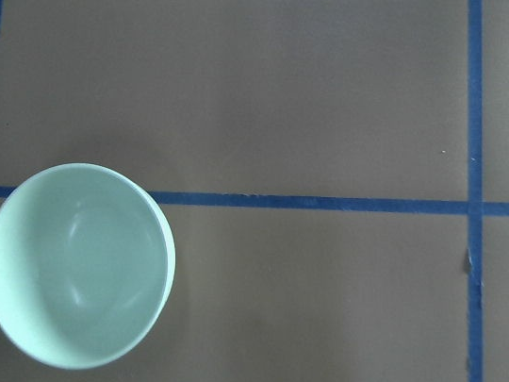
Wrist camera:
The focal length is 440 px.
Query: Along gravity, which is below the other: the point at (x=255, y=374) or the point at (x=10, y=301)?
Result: the point at (x=255, y=374)
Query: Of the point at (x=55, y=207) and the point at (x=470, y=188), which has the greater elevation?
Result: the point at (x=55, y=207)
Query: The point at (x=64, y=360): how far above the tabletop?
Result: approx. 54mm
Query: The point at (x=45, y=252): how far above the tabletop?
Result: approx. 16mm
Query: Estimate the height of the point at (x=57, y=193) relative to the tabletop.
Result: approx. 34mm
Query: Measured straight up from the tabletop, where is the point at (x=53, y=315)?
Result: approx. 24mm
